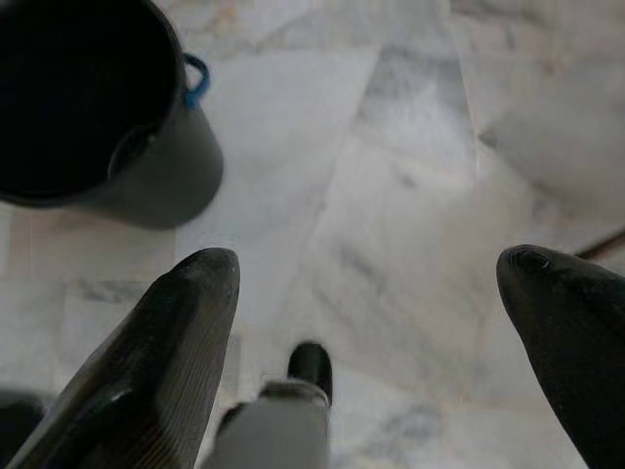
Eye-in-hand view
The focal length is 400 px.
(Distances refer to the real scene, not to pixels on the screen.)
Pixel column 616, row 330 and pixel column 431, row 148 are 27.2 inches apart.
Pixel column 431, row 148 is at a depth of 28.0 inches.
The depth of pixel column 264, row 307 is 26.5 inches.
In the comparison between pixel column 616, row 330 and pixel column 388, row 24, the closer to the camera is pixel column 616, row 330.
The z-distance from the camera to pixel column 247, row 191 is 28.1 inches.
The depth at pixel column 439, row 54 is 28.8 inches.
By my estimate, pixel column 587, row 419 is 2.8 inches from the camera.
